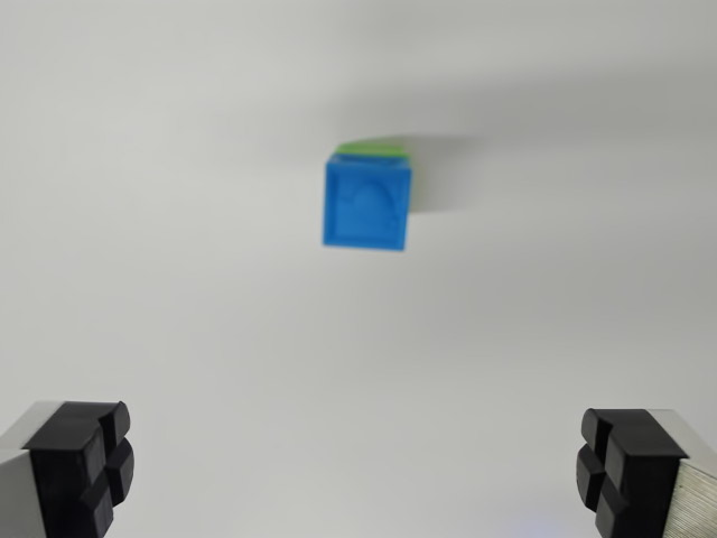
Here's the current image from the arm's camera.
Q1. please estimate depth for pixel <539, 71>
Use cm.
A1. 43 cm

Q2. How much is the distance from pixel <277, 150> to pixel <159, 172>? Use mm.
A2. 97 mm

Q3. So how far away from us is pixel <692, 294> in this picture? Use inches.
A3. 19 in

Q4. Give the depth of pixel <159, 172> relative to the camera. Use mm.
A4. 461 mm

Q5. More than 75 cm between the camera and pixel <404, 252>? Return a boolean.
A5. false

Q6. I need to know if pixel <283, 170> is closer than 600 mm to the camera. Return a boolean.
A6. true

